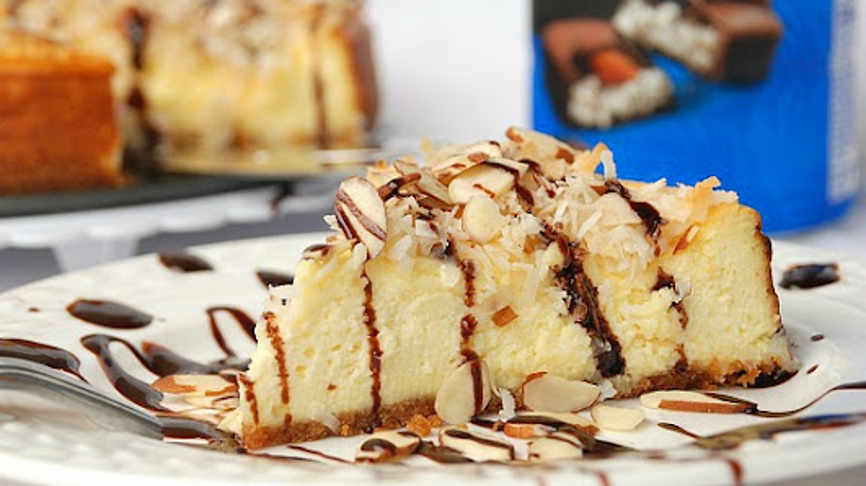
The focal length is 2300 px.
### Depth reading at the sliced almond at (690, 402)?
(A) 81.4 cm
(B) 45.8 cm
B

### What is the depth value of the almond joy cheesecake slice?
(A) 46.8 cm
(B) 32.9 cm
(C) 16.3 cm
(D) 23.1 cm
A

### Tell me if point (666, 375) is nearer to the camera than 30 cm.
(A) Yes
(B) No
B

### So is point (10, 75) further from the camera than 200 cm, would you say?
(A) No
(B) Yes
A

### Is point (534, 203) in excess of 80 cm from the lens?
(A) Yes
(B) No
B

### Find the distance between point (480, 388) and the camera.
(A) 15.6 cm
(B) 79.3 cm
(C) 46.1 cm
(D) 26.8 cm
C

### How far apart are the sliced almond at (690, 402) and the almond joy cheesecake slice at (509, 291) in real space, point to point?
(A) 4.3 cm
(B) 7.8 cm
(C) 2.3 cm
A

